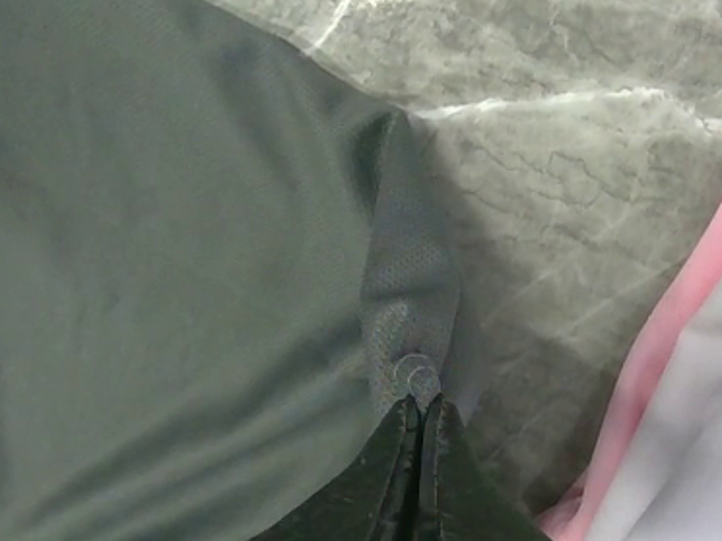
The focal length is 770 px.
Question: Depth of the spot at pixel (226, 189) from the viewer?
A) 10.3cm
B) 4.7cm
C) 22.6cm
Answer: C

Question: Tell me how far into the scene the spot at pixel (676, 392) sits, measured from the camera.
A) 7.0cm
B) 4.4cm
C) 18.1cm
D) 11.3cm
Answer: C

Question: Tell me by how much the spot at pixel (90, 408) is farther from the camera than the spot at pixel (484, 311).
A) 8.9cm
B) 14.0cm
C) 3.5cm
D) 5.6cm
Answer: C

Question: Work out how far the spot at pixel (627, 28) is from the camera's viewpoint.
A) 11.9cm
B) 7.4cm
C) 19.2cm
D) 4.6cm
Answer: C

Question: How far is the spot at pixel (229, 18) from where the picture was taken?
A) 21.4cm
B) 53.3cm
C) 33.8cm
D) 13.6cm
Answer: A

Question: Measure the straight-line distance from the spot at pixel (404, 175) to the spot at pixel (226, 189).
A) 7.9cm
B) 5.4cm
C) 11.6cm
D) 3.7cm
Answer: B

Question: How far back from the lens is the spot at pixel (404, 175)?
A) 35.8cm
B) 20.5cm
C) 11.7cm
D) 62.6cm
Answer: B

